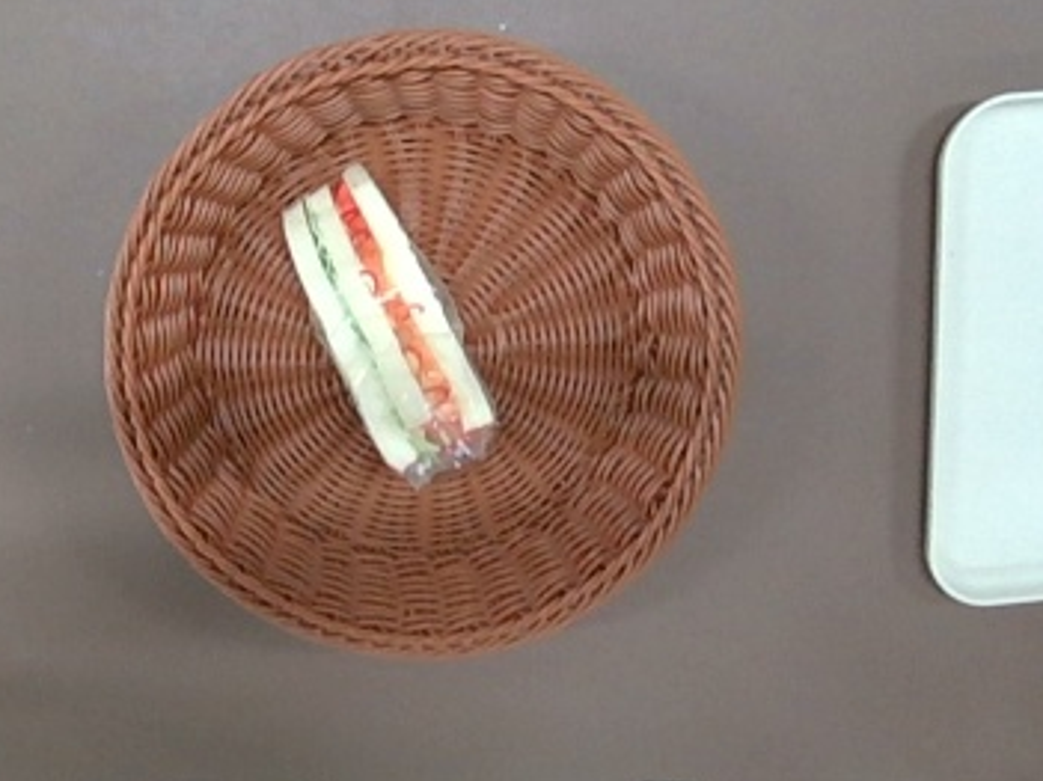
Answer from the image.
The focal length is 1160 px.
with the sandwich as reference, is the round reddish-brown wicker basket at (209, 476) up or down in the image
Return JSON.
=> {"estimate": "down"}
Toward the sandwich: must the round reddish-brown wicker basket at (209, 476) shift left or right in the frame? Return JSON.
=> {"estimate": "right"}
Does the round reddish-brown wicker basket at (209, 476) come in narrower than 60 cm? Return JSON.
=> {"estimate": true}
